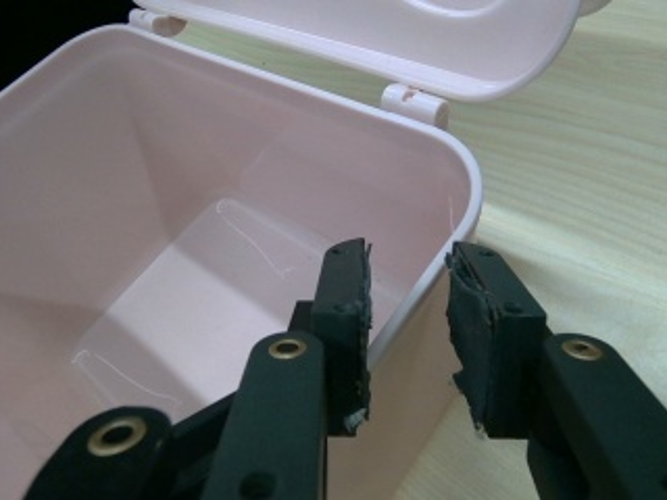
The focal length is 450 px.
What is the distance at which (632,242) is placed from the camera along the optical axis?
0.724 ft

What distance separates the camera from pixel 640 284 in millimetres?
209

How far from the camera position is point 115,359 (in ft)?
0.888

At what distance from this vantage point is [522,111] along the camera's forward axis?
287 millimetres

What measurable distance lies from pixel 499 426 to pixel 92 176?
24.6cm

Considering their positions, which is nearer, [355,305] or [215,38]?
[355,305]

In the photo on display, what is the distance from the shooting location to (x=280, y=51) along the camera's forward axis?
1.311 ft

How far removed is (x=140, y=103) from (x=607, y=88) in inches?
11.11

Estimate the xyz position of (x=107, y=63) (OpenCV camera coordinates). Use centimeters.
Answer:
(-11.3, -9.4, 23.7)

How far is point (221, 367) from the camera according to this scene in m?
0.251

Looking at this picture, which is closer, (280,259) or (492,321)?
(492,321)

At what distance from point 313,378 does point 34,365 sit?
25.9 cm

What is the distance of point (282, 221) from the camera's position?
283 mm

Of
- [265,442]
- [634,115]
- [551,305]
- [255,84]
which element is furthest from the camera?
[634,115]

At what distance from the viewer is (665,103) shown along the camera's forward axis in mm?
258

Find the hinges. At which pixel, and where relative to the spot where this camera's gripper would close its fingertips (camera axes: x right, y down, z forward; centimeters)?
[413,101], offset (1.1, -6.0, 4.9)

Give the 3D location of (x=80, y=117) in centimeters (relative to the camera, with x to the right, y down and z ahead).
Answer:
(-12.7, -6.7, 23.8)

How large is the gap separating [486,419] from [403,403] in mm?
59
